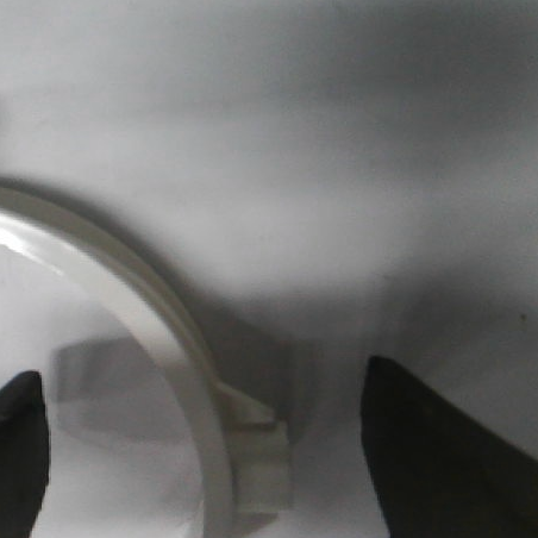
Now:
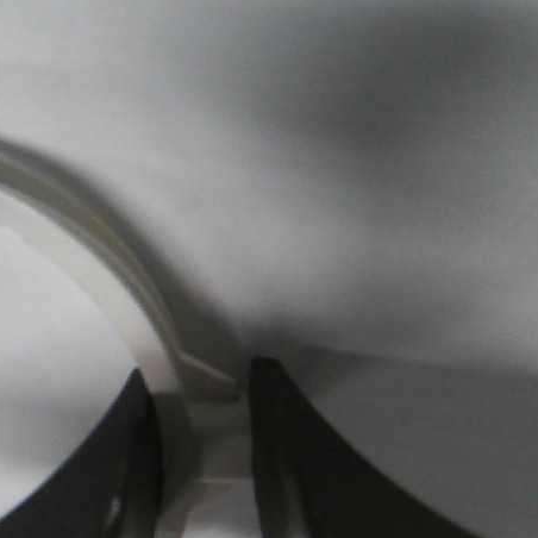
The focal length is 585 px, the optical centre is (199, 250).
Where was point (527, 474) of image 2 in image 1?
out of view
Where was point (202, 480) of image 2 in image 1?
moved
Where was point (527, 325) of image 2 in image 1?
out of view
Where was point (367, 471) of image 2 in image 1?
on the gripper
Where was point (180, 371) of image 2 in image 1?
on the gripper
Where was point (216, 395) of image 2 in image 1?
moved
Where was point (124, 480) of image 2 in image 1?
on the gripper
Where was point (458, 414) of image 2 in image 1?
out of view
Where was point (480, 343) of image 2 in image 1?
out of view
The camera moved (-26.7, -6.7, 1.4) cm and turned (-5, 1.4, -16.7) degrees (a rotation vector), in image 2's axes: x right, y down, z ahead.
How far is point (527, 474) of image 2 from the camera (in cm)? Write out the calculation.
Same point in image 1: out of view, so can't triangulate
Depth: about 12.6 cm
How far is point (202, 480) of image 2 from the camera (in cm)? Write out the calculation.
Same point in image 1: it moved, so can't triangulate
Depth: about 10.7 cm
